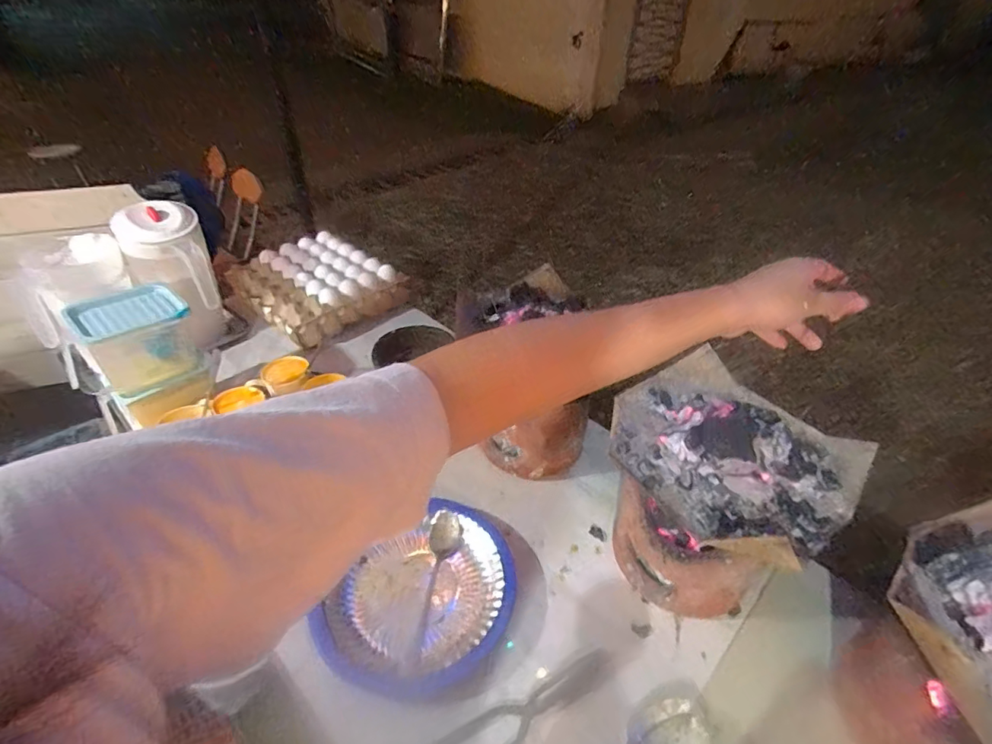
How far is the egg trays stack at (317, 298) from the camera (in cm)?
116.9
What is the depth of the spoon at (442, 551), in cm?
67.0
